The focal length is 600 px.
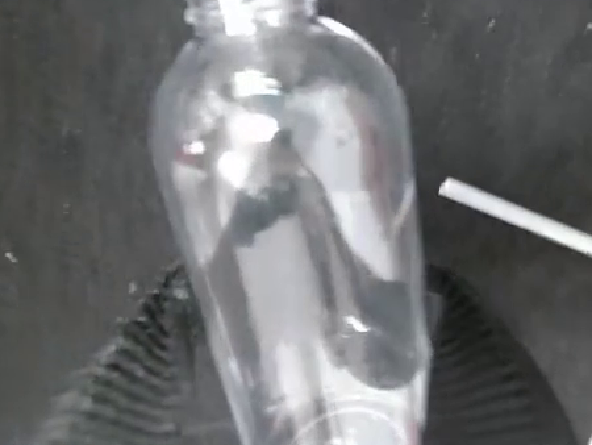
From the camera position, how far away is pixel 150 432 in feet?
0.300

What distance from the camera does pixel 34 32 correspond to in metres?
0.115

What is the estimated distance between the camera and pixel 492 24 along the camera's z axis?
106 millimetres

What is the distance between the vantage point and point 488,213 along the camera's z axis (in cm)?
12.6

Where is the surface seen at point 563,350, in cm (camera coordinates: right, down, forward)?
(6.5, 3.1, 14.3)

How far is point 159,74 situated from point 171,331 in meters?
0.049

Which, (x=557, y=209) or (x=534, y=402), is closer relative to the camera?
(x=534, y=402)

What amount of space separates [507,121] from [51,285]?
0.110 m

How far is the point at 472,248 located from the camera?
0.130m

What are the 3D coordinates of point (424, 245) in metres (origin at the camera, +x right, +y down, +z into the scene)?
(0.028, 0.005, 0.131)

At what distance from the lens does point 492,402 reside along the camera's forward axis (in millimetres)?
92

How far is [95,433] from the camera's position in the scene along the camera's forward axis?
0.089 metres

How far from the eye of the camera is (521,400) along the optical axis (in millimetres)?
91

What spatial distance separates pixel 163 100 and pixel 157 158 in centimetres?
1.3

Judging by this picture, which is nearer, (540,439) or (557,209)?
(540,439)

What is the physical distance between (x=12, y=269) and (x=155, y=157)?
4.9cm

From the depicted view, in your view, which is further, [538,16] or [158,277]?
[158,277]

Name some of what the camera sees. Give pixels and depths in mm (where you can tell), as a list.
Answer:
- straight white tube (571, 237): 127 mm
- clear uncapped bottle (287, 225)
